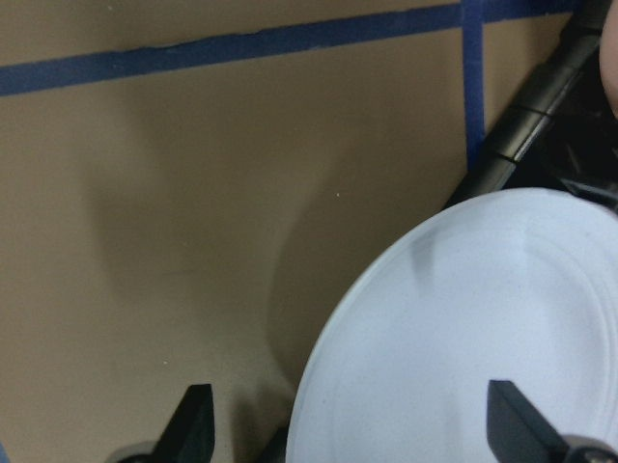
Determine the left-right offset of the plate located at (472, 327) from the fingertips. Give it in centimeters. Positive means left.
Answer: -6.2
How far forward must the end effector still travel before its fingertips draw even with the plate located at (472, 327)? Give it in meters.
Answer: 0.050
